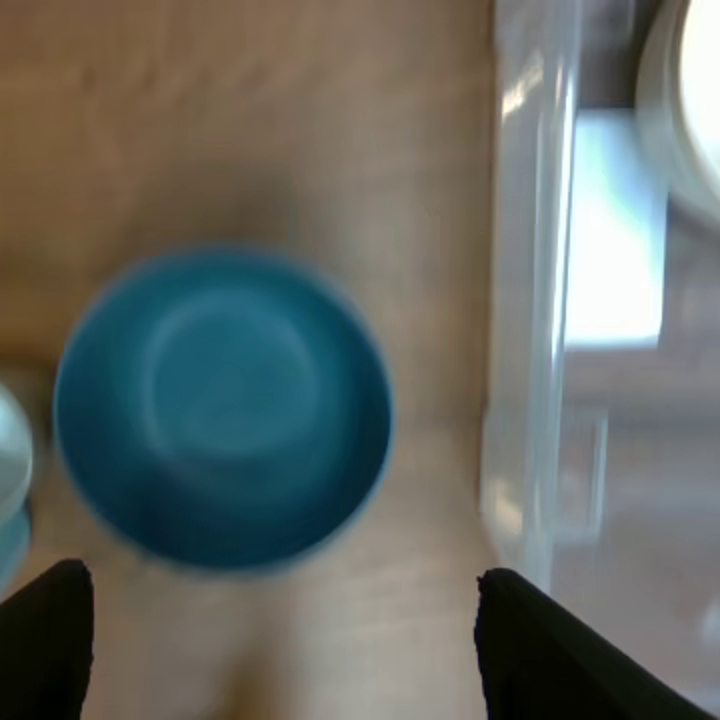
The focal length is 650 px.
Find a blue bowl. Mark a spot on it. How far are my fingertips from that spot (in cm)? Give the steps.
Where the fingertips would meet: pixel (284, 592), depth ≈ 9.5 cm
Blue bowl: pixel (223, 409), depth ≈ 38.2 cm
Forward = object depth - fingertip depth = 38.2 - 9.5 = 28.7 cm
Right of the fingertips ≈ -3.9 cm
Down from the fingertips ≈ -0.7 cm
Total distance = sqrt(forward^2 + right^2 + down^2) = sqrt(28.7^2 + (-3.9)^2 + (-0.7)^2) = 29.0 cm
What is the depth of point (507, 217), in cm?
36.1
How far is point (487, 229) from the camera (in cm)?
36.3
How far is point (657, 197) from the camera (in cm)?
35.5
